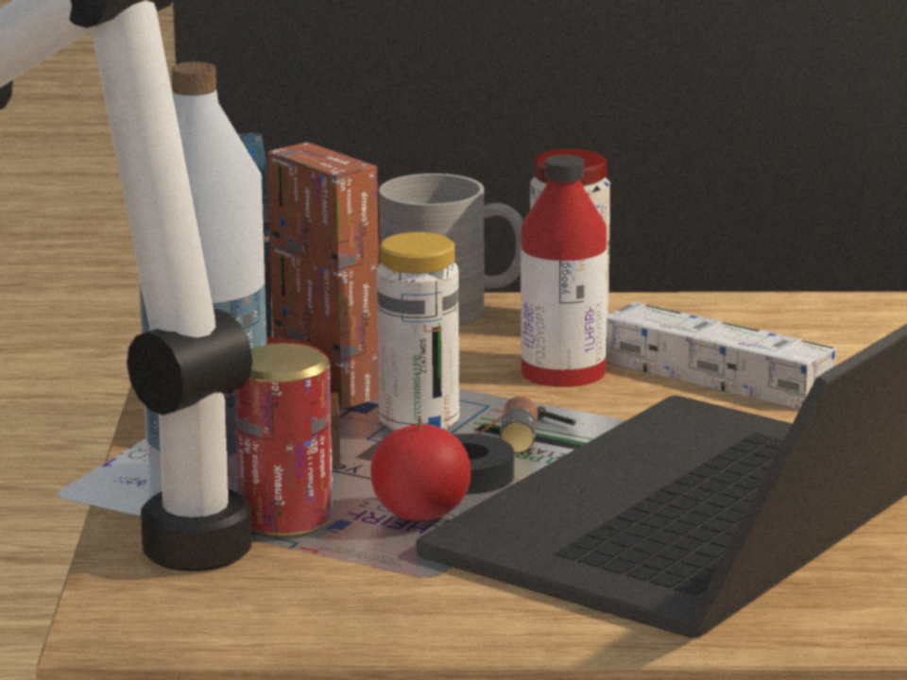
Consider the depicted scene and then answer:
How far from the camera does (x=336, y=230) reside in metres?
2.209

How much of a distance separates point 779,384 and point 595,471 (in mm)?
217

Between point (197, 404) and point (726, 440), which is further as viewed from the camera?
point (726, 440)

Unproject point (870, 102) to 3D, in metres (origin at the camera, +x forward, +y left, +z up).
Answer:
(2.715, -0.385, 0.219)

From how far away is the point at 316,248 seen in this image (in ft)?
7.329

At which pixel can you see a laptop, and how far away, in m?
(689, 497), 2.064 m

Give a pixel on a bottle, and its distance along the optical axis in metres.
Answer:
(563, 281), 2.271 metres

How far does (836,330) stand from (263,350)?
590mm

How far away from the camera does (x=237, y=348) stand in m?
1.960

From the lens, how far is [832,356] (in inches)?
89.29

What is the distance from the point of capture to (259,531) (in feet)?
6.673

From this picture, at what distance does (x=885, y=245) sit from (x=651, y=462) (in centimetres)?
71.1

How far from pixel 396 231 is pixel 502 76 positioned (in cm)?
35.2

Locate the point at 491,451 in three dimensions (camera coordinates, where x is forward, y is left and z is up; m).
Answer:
(2.128, -0.028, -0.081)

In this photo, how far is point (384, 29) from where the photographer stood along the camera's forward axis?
106.28 inches

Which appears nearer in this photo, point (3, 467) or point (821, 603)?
point (821, 603)

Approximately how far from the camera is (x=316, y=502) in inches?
80.01

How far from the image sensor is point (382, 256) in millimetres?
2174

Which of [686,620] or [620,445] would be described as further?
[620,445]
